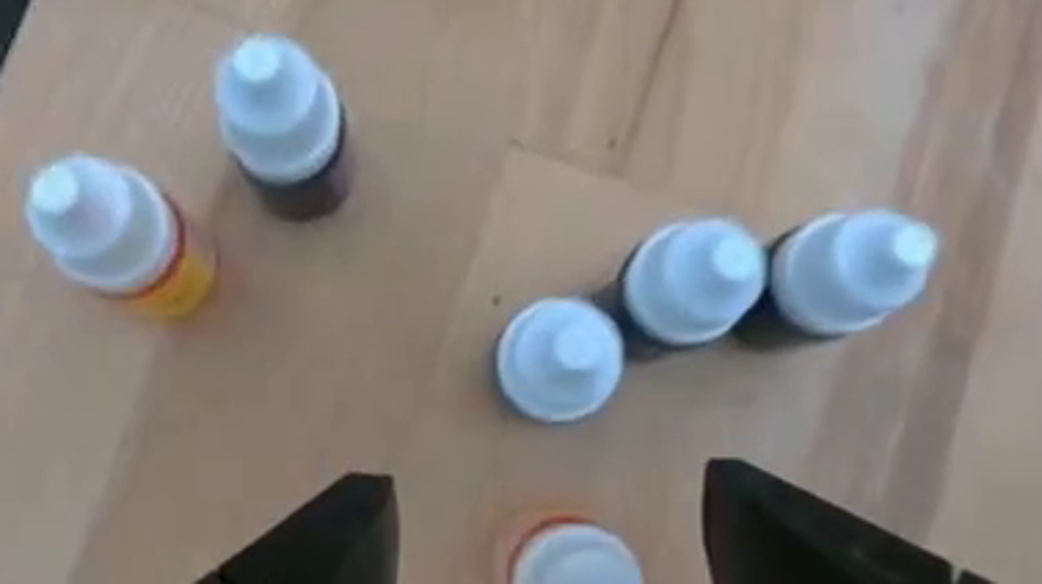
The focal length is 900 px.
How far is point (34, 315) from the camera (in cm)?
15.5
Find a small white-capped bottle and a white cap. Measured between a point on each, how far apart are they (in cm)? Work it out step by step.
Small white-capped bottle: at (128, 249), depth ≈ 12.3 cm
White cap: at (558, 359), depth ≈ 11.3 cm
Offset across the image ≈ 6.0 cm
Depth offset = 12.3 − 11.3 = 1.0 cm
Total distance = √(offset across the image² + depth offset²) = √(6.0² + 1.0²) = 6.1 cm
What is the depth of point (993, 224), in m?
0.167
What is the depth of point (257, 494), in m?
0.154
